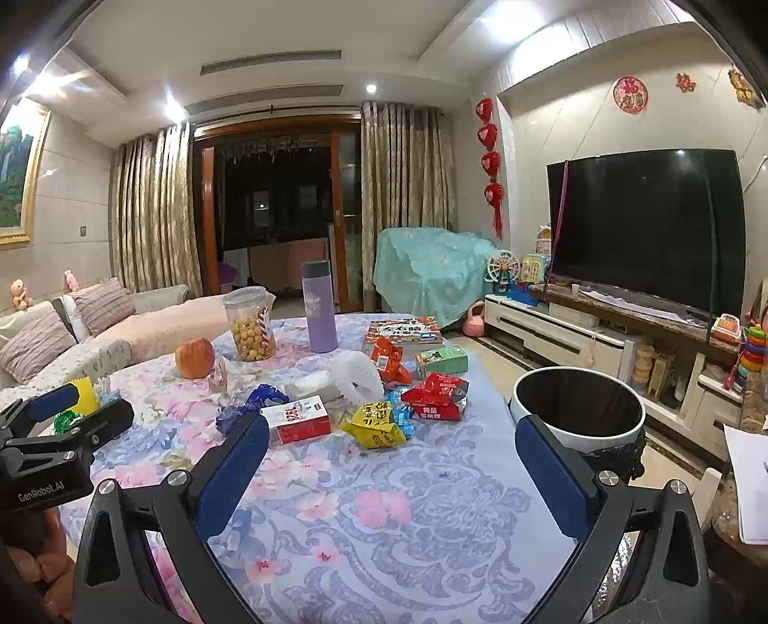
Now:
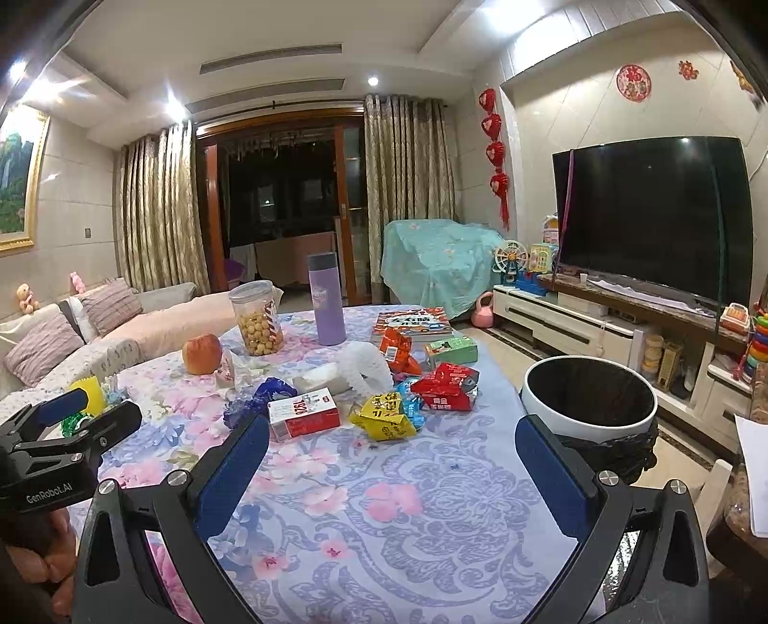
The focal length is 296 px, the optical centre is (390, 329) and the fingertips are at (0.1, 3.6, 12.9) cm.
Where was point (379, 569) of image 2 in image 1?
[370, 573]
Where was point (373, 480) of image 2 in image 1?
[363, 487]
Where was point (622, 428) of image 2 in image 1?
[611, 438]
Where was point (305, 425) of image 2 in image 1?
[296, 432]
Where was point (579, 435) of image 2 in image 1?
[569, 443]
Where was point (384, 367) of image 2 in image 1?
[375, 376]
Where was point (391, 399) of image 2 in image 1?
[382, 407]
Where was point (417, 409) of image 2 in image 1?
[407, 418]
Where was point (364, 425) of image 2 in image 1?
[355, 433]
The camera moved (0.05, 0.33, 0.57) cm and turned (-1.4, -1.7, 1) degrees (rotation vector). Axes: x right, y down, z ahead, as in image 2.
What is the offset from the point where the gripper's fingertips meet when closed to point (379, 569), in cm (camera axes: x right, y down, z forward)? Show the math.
Same point in image 1: (370, 573)
Lens distortion: too large to triangulate
Depth by eye ≈ 16.5 cm
Right of the camera ≈ -0.8 cm
Down from the camera ≈ 17.7 cm
From the fingertips = (right, down, depth) − fingertips = (-0.8, 17.7, 16.5) − (0.1, 3.6, 12.9) = (-0.9, 14.1, 3.6) cm
Between the fingers? no
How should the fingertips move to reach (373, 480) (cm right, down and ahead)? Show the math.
Same point in image 1: (363, 487)
Lens distortion: too large to triangulate
Depth by eye ≈ 25.9 cm
Right of the camera ≈ -1.6 cm
Down from the camera ≈ 14.5 cm
From the fingertips = (right, down, depth) − fingertips = (-1.6, 14.5, 25.9) − (0.1, 3.6, 12.9) = (-1.7, 10.9, 13.0) cm
Between the fingers? no
